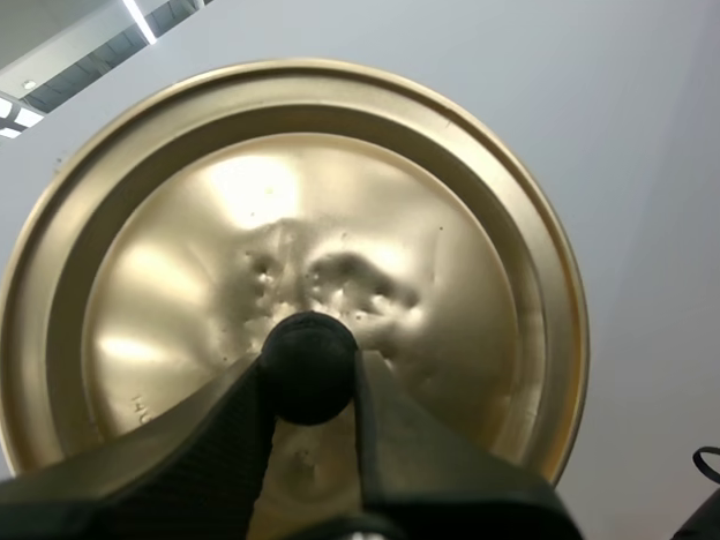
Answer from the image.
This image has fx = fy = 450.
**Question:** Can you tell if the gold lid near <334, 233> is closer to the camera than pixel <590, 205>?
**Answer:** yes

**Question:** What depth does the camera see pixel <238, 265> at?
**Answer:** 16.4 centimetres or so.

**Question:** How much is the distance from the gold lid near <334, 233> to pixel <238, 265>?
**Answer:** 3.7 centimetres or so.

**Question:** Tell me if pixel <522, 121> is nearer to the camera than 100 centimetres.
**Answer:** yes

